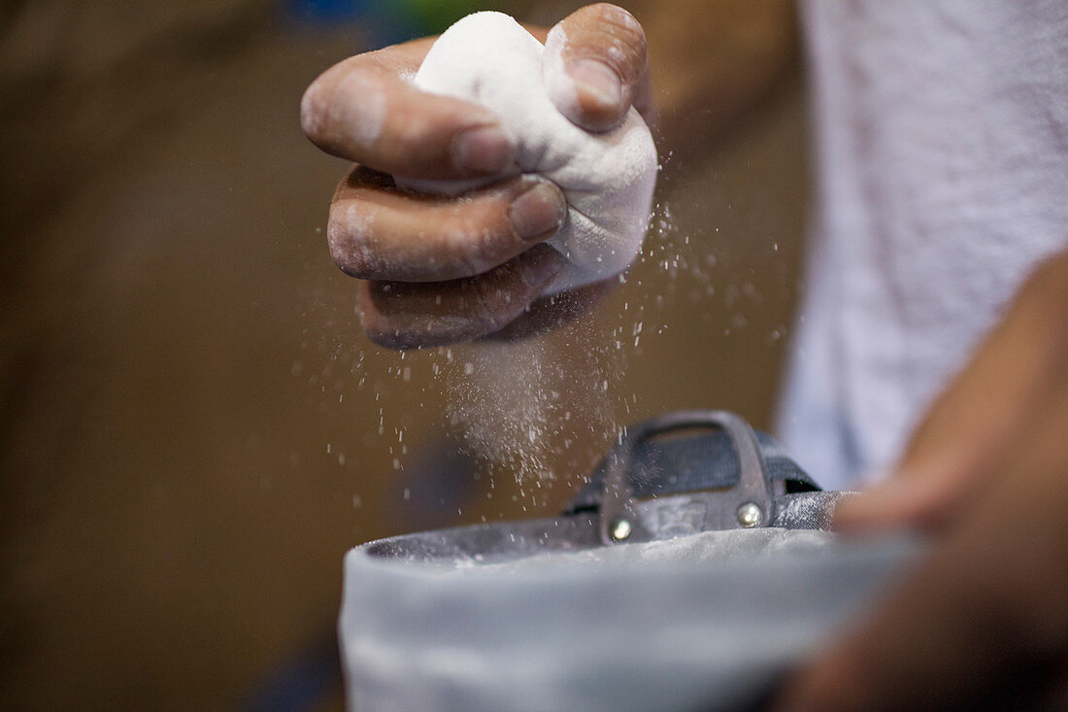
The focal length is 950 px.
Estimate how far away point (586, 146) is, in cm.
20.1
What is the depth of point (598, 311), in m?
0.239
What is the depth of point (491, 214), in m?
0.193
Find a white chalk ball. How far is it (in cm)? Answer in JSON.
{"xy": [549, 145], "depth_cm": 19.7}
